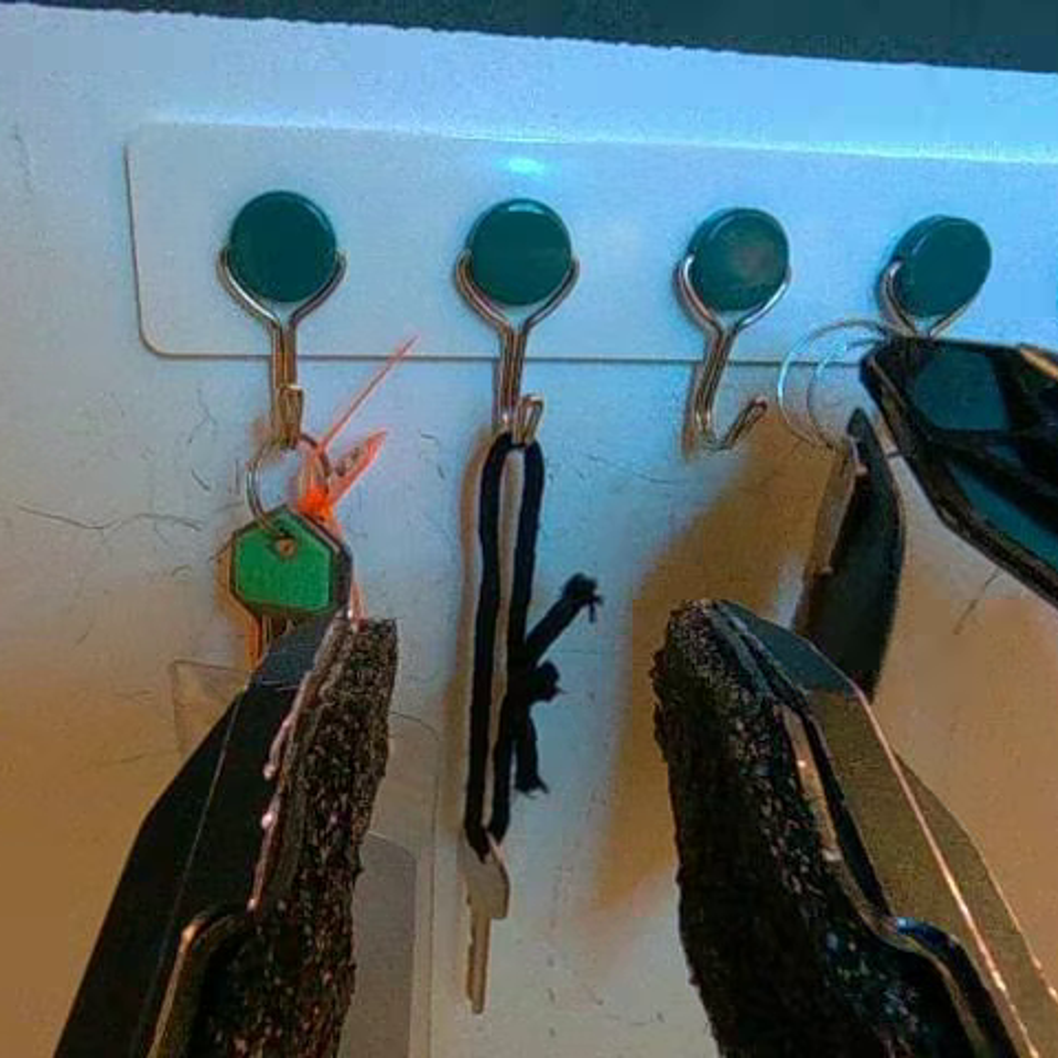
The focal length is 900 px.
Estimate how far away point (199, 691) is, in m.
0.146
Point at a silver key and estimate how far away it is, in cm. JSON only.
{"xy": [488, 880], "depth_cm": 16.0}
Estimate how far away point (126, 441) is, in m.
0.130
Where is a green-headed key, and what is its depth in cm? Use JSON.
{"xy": [292, 571], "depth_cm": 12.6}
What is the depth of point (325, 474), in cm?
13.4
